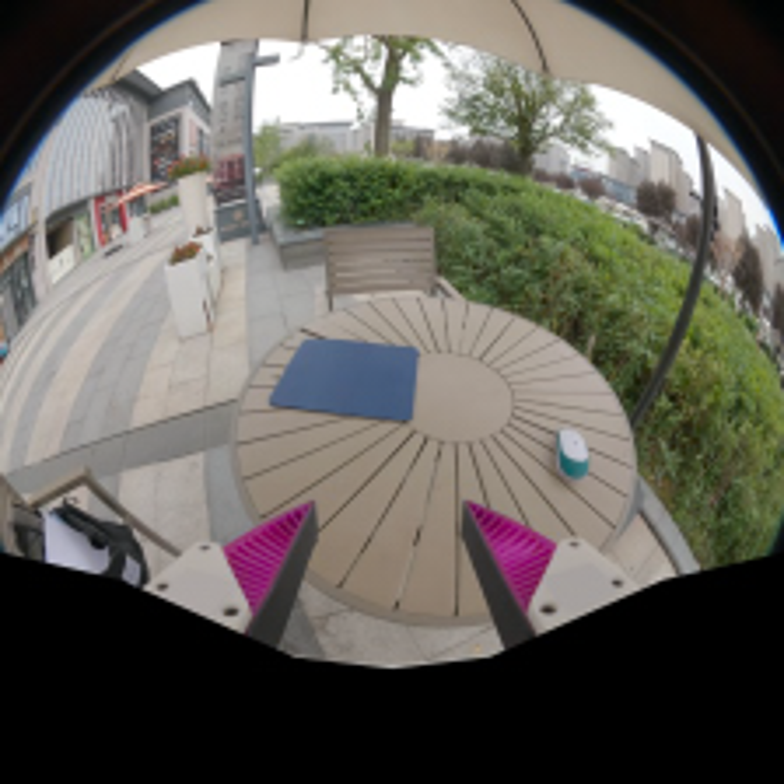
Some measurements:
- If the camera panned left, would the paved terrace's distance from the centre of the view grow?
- no
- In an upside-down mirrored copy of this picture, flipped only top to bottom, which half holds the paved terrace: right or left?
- left
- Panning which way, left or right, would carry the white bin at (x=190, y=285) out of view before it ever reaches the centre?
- right
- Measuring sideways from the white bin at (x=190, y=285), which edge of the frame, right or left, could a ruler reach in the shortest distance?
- left
